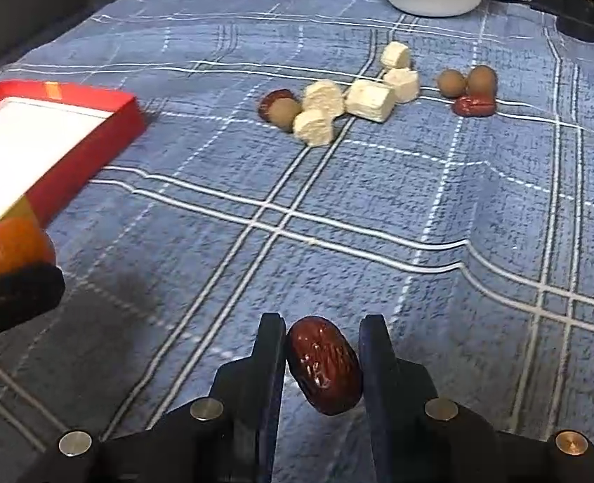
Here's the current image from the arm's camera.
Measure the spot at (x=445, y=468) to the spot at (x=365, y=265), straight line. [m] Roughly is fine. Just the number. 0.14
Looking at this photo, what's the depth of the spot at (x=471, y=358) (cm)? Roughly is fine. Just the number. 16
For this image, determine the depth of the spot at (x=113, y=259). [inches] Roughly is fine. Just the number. 9
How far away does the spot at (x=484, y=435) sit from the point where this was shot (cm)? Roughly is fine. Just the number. 7
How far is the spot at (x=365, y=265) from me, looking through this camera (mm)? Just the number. 199
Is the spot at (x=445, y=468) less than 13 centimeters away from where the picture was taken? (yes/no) yes
